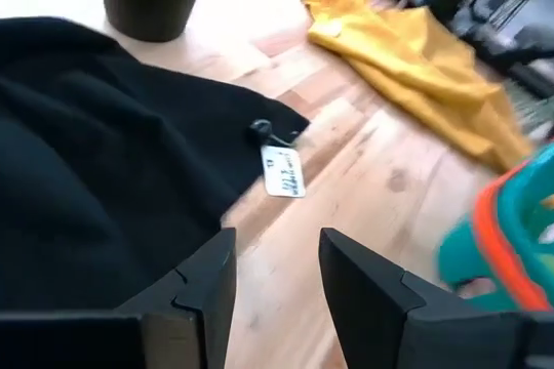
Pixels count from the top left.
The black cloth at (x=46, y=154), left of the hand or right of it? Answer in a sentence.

Compared with the jaws, the black cloth at (x=46, y=154) is off to the left.

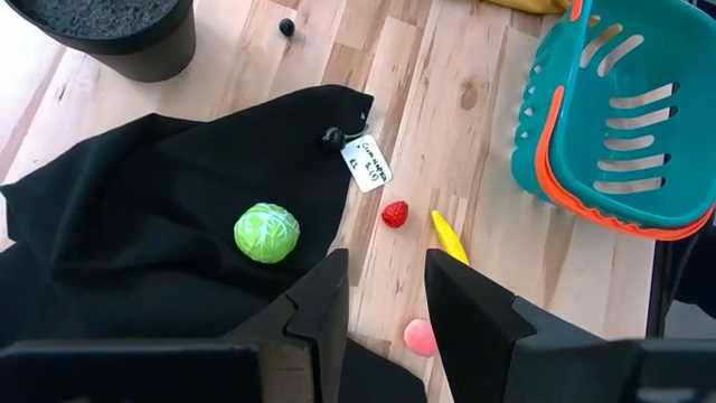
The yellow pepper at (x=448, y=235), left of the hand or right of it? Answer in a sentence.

Compared with the jaws, the yellow pepper at (x=448, y=235) is off to the right.

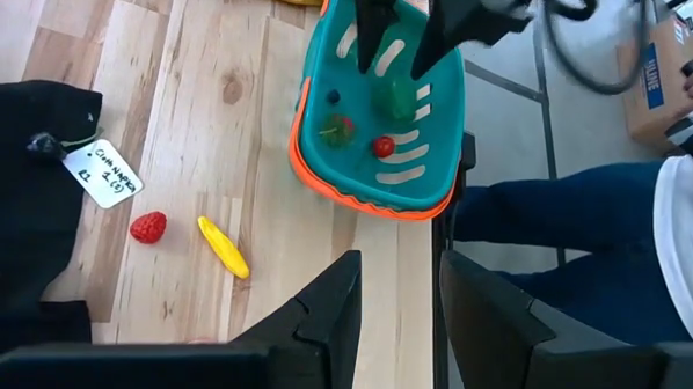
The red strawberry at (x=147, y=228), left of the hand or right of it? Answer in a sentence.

Compared with the jaws, the red strawberry at (x=147, y=228) is off to the left.

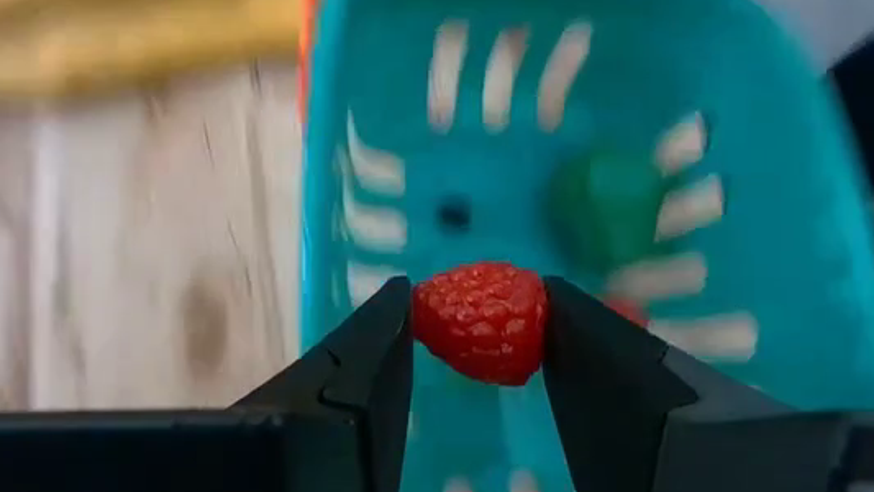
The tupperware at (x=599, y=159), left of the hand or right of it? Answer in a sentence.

Compared with the jaws, the tupperware at (x=599, y=159) is off to the right.

